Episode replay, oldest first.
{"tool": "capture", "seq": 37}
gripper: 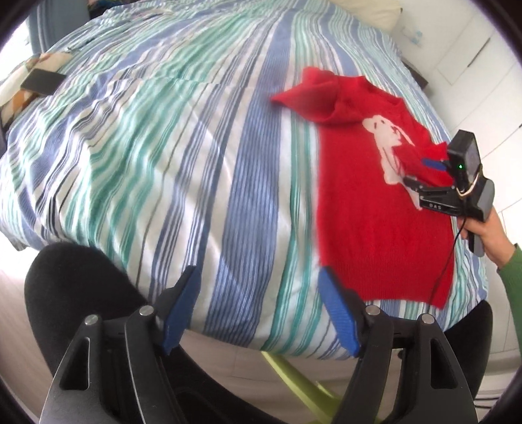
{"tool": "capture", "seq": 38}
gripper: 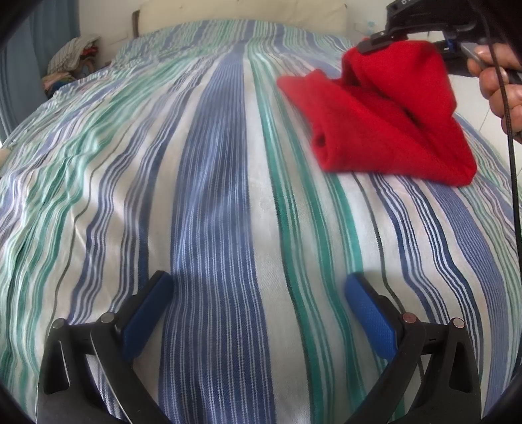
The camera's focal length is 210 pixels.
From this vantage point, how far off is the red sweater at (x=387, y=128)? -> Roughly 145 millimeters
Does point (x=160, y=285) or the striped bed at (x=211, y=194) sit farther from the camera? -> The striped bed at (x=211, y=194)
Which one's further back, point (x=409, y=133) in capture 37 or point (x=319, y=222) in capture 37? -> Point (x=409, y=133) in capture 37
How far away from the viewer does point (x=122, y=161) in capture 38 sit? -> Roughly 130 millimeters
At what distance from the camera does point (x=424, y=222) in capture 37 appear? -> Roughly 268 millimeters
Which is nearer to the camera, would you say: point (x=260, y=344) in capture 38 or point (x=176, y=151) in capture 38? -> Point (x=260, y=344) in capture 38
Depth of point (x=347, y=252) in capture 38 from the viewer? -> Roughly 95 millimeters
